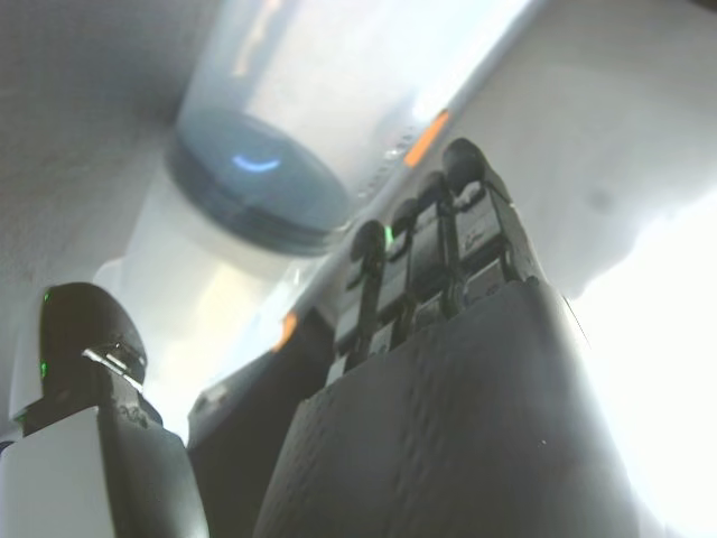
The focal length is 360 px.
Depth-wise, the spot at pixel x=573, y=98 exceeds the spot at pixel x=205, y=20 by 26.6 cm.
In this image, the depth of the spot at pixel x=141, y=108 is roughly 12.2 cm.
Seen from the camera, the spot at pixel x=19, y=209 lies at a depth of 11.2 cm.
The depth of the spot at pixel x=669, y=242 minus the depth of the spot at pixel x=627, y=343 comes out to -6.3 cm.
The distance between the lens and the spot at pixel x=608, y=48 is 36.5 cm.
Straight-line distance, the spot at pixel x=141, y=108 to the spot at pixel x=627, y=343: 55.6 cm.
